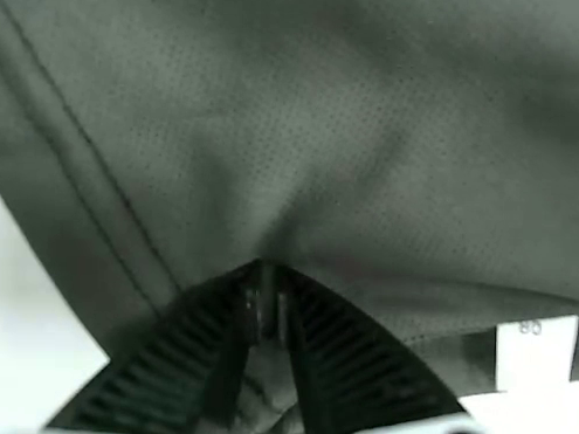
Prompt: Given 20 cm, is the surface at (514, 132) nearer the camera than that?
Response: Yes.

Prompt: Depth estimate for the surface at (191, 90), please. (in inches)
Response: Approximately 4.1 in.

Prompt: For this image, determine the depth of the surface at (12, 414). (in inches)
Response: Approximately 5.6 in.

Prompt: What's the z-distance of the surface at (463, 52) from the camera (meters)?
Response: Approximately 0.103 m.

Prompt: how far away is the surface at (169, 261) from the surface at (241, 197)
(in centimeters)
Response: Approximately 2.5 cm.

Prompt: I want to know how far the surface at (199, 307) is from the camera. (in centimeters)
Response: Approximately 10.4 cm.

